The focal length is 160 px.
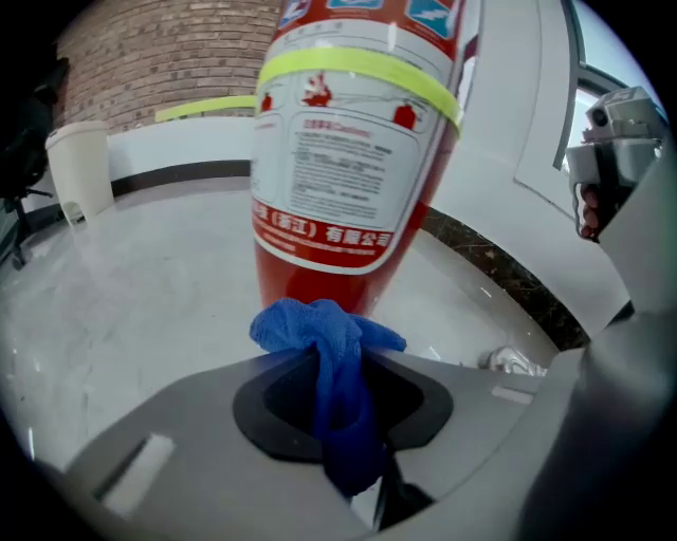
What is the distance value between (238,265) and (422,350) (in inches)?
11.62

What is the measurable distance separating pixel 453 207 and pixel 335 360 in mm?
615

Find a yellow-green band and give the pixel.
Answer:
(362, 62)

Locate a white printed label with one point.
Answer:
[340,180]

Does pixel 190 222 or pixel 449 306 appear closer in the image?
pixel 449 306

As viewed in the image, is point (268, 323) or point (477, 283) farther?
point (477, 283)

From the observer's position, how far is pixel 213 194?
1.578ft

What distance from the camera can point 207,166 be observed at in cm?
63.9

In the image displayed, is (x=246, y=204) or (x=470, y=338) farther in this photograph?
(x=246, y=204)

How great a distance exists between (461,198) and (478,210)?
0.073m

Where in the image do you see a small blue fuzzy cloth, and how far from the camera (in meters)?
(329, 350), 0.094 meters

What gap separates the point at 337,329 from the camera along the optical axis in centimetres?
9.7

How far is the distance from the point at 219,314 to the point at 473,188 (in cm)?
70.1

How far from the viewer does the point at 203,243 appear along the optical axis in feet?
0.841

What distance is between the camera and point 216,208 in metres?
0.390

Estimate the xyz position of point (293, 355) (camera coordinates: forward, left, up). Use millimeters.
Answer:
(85, 26, -52)

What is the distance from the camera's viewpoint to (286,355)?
8.4 centimetres

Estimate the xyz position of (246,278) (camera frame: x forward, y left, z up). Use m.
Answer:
(0.215, 0.132, -0.016)

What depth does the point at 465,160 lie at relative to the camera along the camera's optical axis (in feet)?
1.269

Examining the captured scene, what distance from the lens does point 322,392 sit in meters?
0.094
